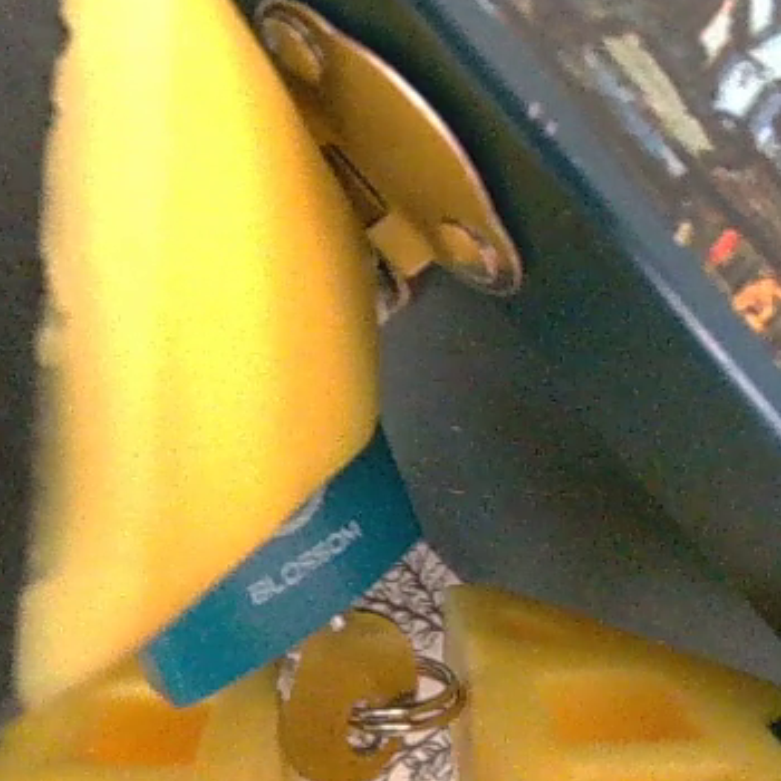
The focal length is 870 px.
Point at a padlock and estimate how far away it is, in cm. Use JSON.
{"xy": [353, 529], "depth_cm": 6.4}
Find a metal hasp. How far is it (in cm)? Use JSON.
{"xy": [418, 195], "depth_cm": 5.2}
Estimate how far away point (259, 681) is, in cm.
7.1
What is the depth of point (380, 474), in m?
0.066
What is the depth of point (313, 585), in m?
0.063
